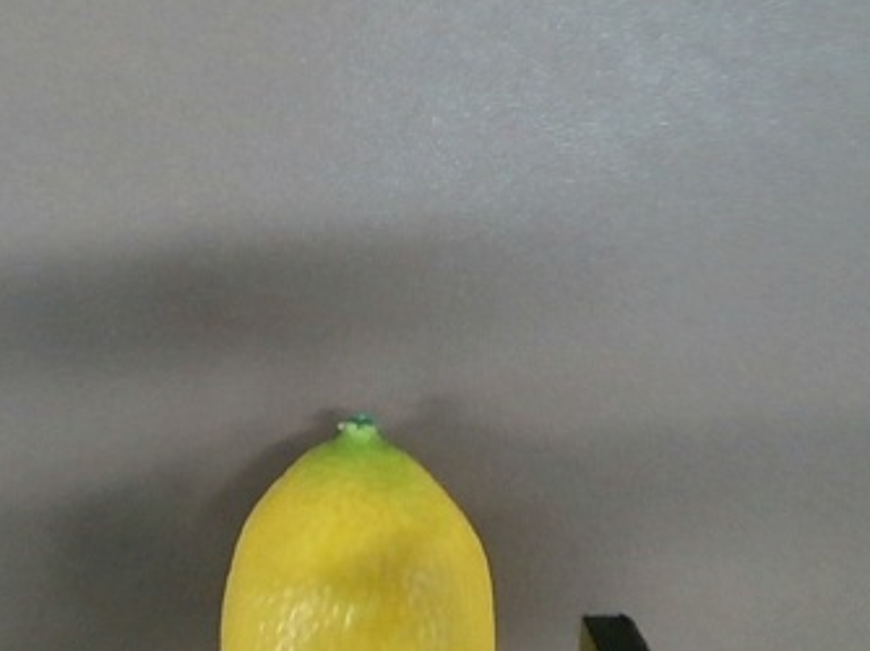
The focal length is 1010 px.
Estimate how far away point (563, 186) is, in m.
0.247
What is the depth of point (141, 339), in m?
0.257
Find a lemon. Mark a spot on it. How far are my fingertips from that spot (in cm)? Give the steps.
Where the fingertips would meet: at (286, 634), depth ≈ 16.4 cm
Lemon: at (358, 628), depth ≈ 20.0 cm
Ahead = object depth − fingertip depth = 20.0 − 16.4 = 3.6 cm
Right of the fingertips ≈ 1.2 cm
Down from the fingertips ≈ 1.2 cm
Straight-line distance = √(ahead² + right² + down²) = √(3.6² + 1.2² + 1.2²) = 4.0 cm
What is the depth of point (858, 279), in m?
0.244
